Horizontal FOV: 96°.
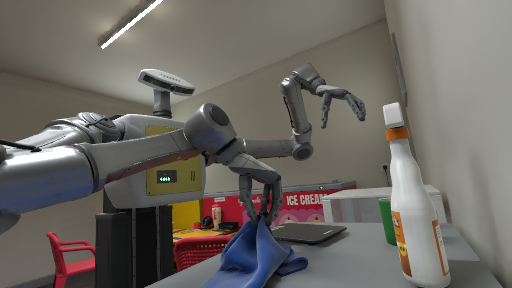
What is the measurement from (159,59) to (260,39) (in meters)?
1.28

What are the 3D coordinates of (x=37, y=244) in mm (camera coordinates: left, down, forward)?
(2663, 1225, 2812)

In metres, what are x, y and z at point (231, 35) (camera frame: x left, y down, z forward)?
(0.272, -1.204, 2.559)

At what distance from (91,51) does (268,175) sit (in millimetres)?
3044

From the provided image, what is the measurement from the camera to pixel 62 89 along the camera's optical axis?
3.30 meters

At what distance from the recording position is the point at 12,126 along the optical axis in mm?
2808

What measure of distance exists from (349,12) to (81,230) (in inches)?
170.10

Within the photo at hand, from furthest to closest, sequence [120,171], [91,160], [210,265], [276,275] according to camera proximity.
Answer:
[210,265] > [276,275] > [120,171] > [91,160]

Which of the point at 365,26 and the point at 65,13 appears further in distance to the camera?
the point at 365,26

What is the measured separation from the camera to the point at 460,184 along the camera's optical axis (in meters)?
0.50

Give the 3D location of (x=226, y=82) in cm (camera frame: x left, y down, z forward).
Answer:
(47.3, -98.7, 370.1)

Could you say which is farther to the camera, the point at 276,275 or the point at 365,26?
the point at 365,26

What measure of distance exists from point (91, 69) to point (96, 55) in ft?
1.26

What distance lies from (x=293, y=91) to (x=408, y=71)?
75.4 centimetres

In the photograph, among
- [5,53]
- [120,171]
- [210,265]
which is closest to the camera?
[120,171]

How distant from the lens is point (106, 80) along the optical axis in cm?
327.2

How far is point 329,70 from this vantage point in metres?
2.79

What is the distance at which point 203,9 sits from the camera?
214.9cm

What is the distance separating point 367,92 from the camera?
2.54 m

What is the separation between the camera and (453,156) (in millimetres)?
512

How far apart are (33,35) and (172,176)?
2726 millimetres

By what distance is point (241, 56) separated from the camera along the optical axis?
299.6 cm
